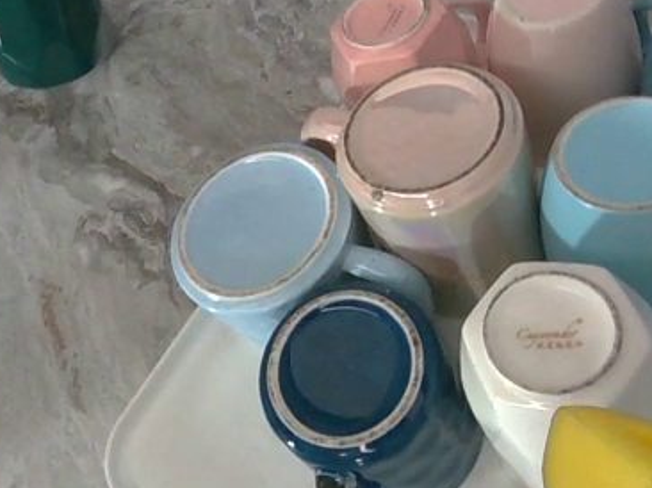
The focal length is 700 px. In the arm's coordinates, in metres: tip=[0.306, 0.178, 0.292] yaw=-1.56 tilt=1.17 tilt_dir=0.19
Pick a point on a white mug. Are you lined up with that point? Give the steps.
White mug: pixel (562, 342)
Where the gripper would land if lowered straight down: below the picture
Error right in the picture ≈ 0.044 m
Error up in the picture ≈ 0.078 m
Picture right, in the arm's axes = (cos(yaw), sin(yaw)) = (cos(-1.56), sin(-1.56)) = (0.011, -1.000)
Picture up, in the arm's axes = (-sin(yaw), cos(yaw)) = (1.000, 0.011)
Move = error right × picture right + error up × picture up = 0.044 × (0.011, -1.000) + 0.078 × (1.000, 0.011) = (0.078, -0.043) m
Target = tip + move = (0.306, 0.178) + (0.078, -0.043) = (0.384, 0.135) m
Distance to move = √(0.078² + (-0.043)²) = 0.089 m
Lined up (within 0.02 m)? 0.089 ≥ 0.02, so no
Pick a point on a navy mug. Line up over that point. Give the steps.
Navy mug: pixel (362, 387)
Where the gripper would land if lowered straight down: below the picture
Error right in the picture ≈ -0.037 m
Error up in the picture ≈ 0.087 m
Picture right, in the arm's axes = (cos(yaw), sin(yaw)) = (cos(-1.56), sin(-1.56)) = (0.011, -1.000)
Picture up, in the arm's axes = (-sin(yaw), cos(yaw)) = (1.000, 0.011)
Move = error right × picture right + error up × picture up = -0.037 × (0.011, -1.000) + 0.087 × (1.000, 0.011) = (0.087, 0.038) m
Target = tip + move = (0.306, 0.178) + (0.087, 0.038) = (0.393, 0.216) m
Distance to move = √(0.087² + 0.038²) = 0.095 m
Already lined up (within 0.02 m)? 0.095 ≥ 0.02, so no
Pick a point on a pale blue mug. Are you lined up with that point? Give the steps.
Pale blue mug: pixel (262, 230)
Where the gripper would land if lowered straight down: below the picture
Error right in the picture ≈ -0.080 m
Error up in the picture ≈ 0.179 m
Picture right, in the arm's axes = (cos(yaw), sin(yaw)) = (cos(-1.56), sin(-1.56)) = (0.011, -1.000)
Picture up, in the arm's axes = (-sin(yaw), cos(yaw)) = (1.000, 0.011)
Move = error right × picture right + error up × picture up = -0.080 × (0.011, -1.000) + 0.179 × (1.000, 0.011) = (0.178, 0.082) m
Target = tip + move = (0.306, 0.178) + (0.178, 0.082) = (0.484, 0.260) m
Distance to move = √(0.178² + 0.082²) = 0.196 m
Lined up (within 0.02 m)? 0.196 ≥ 0.02, so no
